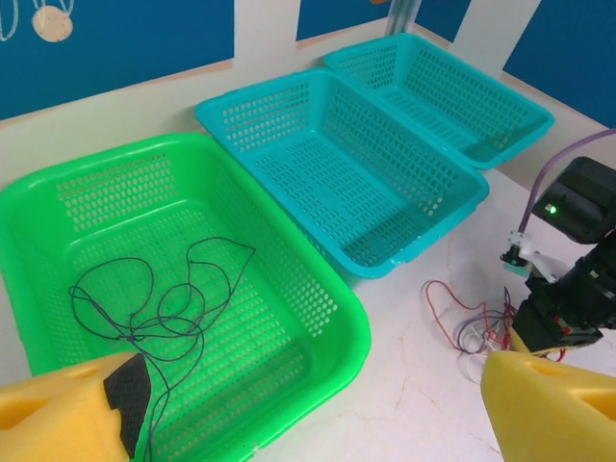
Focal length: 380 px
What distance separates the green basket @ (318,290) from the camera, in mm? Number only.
392

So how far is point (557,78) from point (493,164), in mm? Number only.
243

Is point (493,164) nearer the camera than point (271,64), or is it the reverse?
point (493,164)

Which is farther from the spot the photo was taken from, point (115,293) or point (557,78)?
point (557,78)

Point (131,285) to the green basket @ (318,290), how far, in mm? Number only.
224

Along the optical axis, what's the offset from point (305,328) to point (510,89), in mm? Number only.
250

